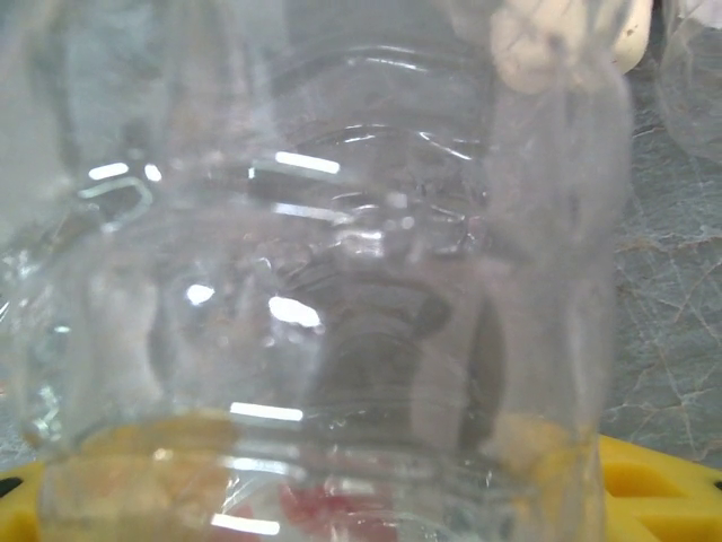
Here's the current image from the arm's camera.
Point x=608, y=47 sits 0.12 m from the camera.
The range from the camera to point x=214, y=365 is 0.12 m.
Looking through the camera, point x=469, y=78 is about 0.12 m away.
